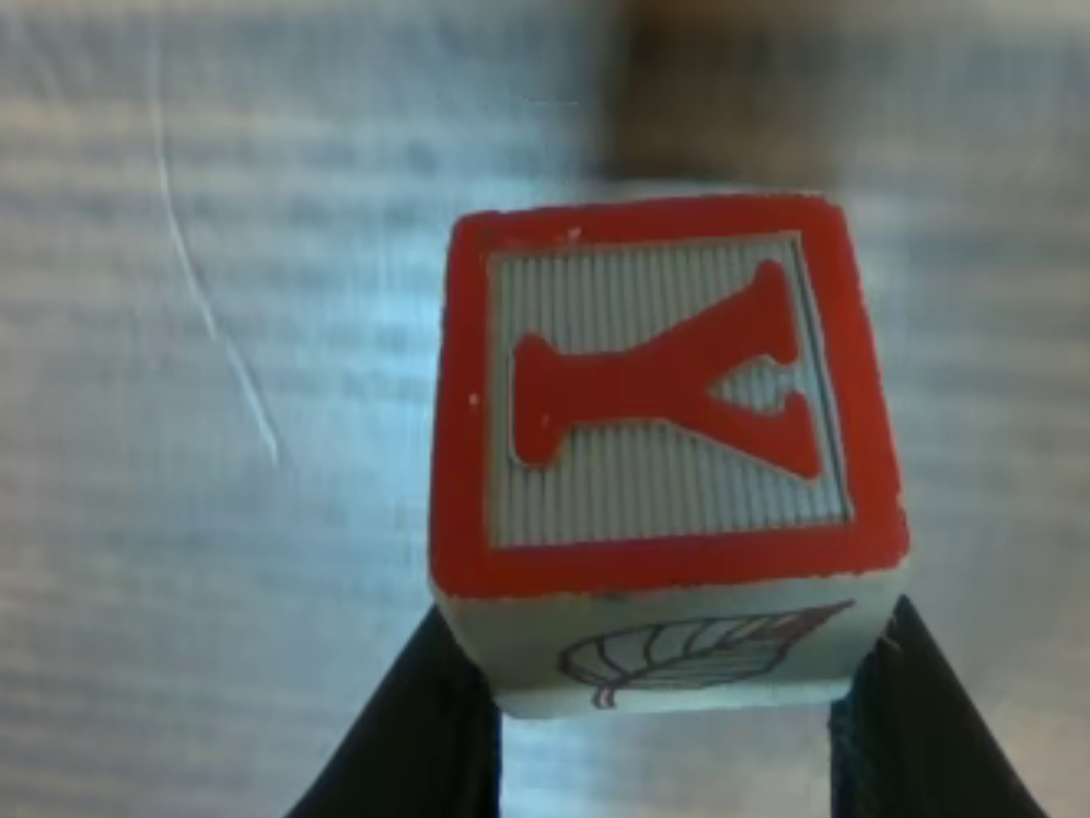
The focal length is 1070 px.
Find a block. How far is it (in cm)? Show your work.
Pixel: (664, 494)
Edge pixels: (435, 467), (891, 442)
Size in pixels = sqrt((891 - 435)^2 + (467 - 442)^2) = 457 px
Physical size: about 2.9 cm
Depth = focal length * physical size / size in pixels = 1070 * 2.9 / 457 = 6.8 cm
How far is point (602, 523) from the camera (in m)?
0.065
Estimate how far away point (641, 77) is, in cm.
11.2
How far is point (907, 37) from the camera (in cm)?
10.9
